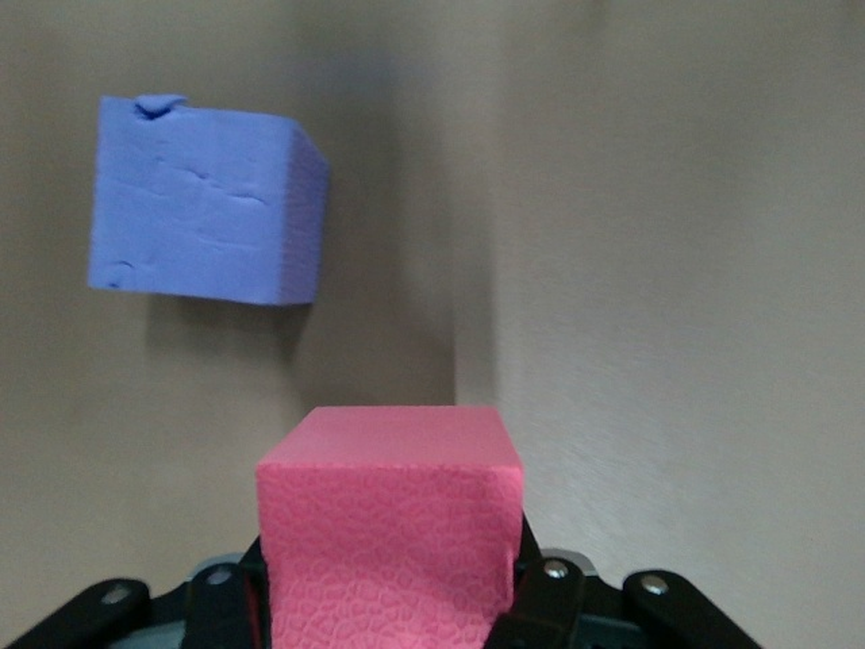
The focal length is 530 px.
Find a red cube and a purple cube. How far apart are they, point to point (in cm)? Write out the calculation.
Red cube: at (392, 527), depth ~ 11.2 cm
Purple cube: at (203, 203), depth ~ 16.3 cm
Offset in the image plane ~ 10.3 cm
Depth offset = 16.3 - 11.2 = 5.1 cm
Straight-line distance = sqrt(offset in the image plane**2 + depth offset**2) = sqrt(10.3**2 + 5.1**2) = 11.5 cm
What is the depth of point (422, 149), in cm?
21.8
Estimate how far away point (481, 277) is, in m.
0.219
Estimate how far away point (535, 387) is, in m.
0.221
